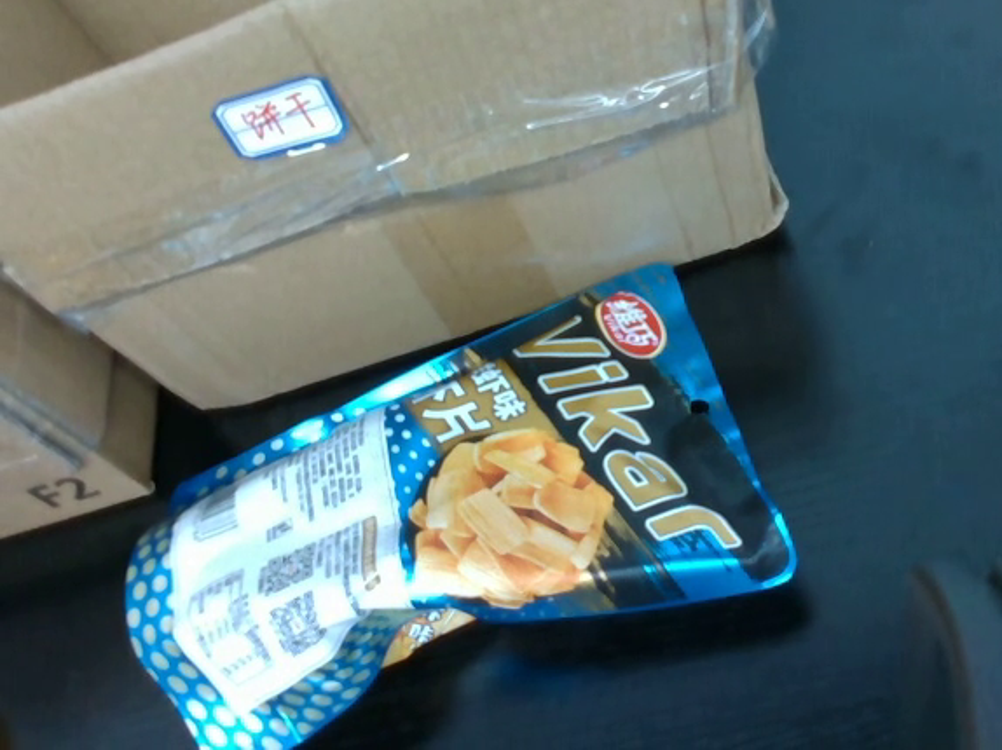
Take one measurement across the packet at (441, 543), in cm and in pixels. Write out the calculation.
True span ≈ 22.8 cm
Opposite edges: (150, 673), (731, 415)
Apparent span = √((731 - 150)² + (673 - 415)²) = 636 px
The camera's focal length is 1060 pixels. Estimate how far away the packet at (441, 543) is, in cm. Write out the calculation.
Depth = focal length · true span / apparent span = 1060 · 22.8 / 636 = 38.0 cm
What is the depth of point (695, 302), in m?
0.45
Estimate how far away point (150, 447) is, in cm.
47.2
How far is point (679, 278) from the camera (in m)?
0.46
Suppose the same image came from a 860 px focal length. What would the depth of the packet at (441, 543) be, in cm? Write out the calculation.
Depth = focal length · true span / apparent span = 860 · 22.8 / 636 = 30.8 cm
